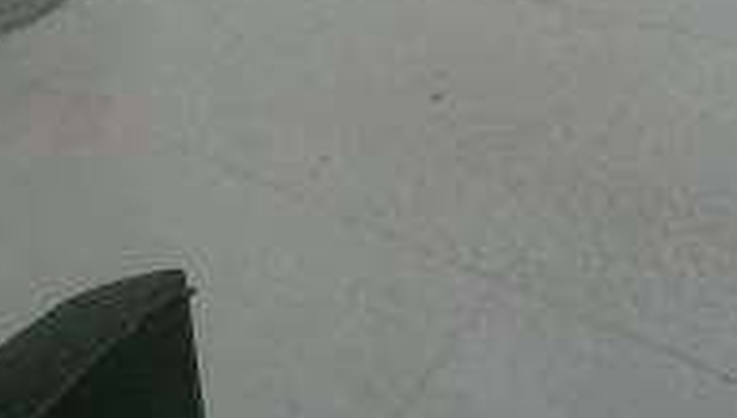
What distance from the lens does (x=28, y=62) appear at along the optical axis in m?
0.31

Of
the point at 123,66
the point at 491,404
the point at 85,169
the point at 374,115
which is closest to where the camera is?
the point at 491,404

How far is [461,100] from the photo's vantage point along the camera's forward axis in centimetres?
23.0

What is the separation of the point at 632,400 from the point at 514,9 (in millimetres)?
135

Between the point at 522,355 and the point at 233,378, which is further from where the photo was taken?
the point at 233,378

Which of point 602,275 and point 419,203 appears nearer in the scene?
point 602,275

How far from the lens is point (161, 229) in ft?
0.77

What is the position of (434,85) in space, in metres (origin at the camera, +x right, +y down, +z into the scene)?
(0.020, -0.035, 0.237)

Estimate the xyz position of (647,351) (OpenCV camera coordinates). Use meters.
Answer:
(0.057, 0.029, 0.162)

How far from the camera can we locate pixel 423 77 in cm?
24.1

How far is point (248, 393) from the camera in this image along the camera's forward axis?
0.19m

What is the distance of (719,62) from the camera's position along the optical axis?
20.7 centimetres

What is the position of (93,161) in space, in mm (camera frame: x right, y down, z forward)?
(-79, -13, 263)

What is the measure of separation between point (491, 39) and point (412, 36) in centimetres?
2.6

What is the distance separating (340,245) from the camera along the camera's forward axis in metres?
0.21

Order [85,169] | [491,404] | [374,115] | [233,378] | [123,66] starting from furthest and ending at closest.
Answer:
[123,66], [85,169], [374,115], [233,378], [491,404]

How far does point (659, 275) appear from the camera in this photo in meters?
0.17

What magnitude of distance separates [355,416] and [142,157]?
0.12 m

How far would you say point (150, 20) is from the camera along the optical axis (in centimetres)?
30.6

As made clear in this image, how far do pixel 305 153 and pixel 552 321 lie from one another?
9.1 centimetres

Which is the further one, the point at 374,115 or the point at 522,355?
the point at 374,115

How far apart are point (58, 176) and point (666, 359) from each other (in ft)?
0.61

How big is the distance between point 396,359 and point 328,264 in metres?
0.04
